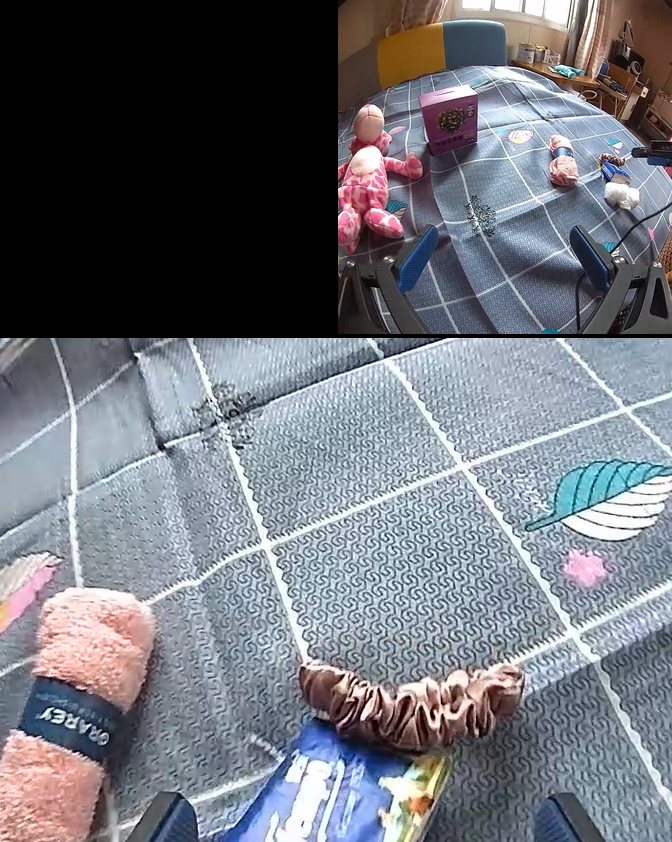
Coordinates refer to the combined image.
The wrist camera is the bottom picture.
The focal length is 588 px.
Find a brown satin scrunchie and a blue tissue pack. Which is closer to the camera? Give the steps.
Brown satin scrunchie: pixel (410, 704), depth ~ 19.3 cm
Blue tissue pack: pixel (337, 833), depth ~ 17.0 cm
Compare the depths: 17.0 < 19.3
Closer to the camera: blue tissue pack
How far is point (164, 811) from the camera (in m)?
0.104
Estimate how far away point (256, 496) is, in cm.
29.0
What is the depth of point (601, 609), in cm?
23.3
